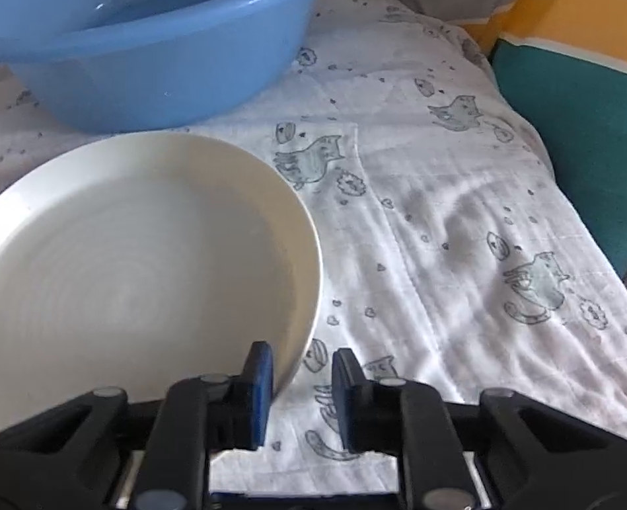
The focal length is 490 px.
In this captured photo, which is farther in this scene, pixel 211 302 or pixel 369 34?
pixel 369 34

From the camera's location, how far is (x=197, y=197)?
0.698 feet

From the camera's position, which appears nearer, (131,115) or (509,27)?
(131,115)

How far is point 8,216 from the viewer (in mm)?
200

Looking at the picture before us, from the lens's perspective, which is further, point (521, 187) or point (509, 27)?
point (509, 27)

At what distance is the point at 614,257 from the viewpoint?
0.912 ft

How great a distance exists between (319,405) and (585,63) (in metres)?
0.287

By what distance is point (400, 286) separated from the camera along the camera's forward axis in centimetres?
20.9

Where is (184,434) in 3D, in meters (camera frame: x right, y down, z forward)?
(-0.021, 0.029, 0.073)

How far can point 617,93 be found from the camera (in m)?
0.266

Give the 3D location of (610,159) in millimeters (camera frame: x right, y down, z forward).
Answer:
(196, -61, 277)

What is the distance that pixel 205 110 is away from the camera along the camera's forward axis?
273 mm

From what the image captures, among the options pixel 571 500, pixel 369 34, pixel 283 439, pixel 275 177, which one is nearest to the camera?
pixel 571 500

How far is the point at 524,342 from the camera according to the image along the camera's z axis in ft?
0.623

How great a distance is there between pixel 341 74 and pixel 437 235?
14.2 cm

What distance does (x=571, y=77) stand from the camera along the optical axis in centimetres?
29.8

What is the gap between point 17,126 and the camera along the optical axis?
0.292 m

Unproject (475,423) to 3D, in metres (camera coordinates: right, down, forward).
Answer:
(0.031, 0.032, 0.087)

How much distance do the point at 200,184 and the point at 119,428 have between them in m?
0.148

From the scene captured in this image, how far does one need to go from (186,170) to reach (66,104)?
0.107m

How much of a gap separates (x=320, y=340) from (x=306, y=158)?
4.43 inches

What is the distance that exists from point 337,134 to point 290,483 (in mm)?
188

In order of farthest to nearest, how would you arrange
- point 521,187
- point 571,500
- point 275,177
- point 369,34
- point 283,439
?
point 369,34
point 521,187
point 275,177
point 283,439
point 571,500
